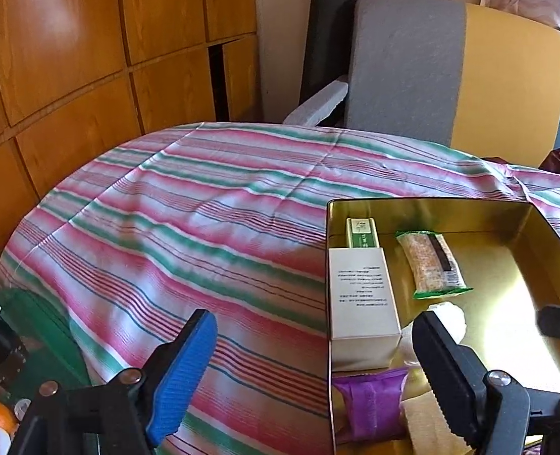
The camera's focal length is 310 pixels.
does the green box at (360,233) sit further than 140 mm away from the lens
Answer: yes
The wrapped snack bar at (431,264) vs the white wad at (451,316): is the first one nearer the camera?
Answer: no
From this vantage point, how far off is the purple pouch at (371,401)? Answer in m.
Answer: 0.174
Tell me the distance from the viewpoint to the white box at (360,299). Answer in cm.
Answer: 22.7
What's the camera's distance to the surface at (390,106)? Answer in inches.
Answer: 37.2
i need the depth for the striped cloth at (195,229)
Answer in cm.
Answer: 40.1
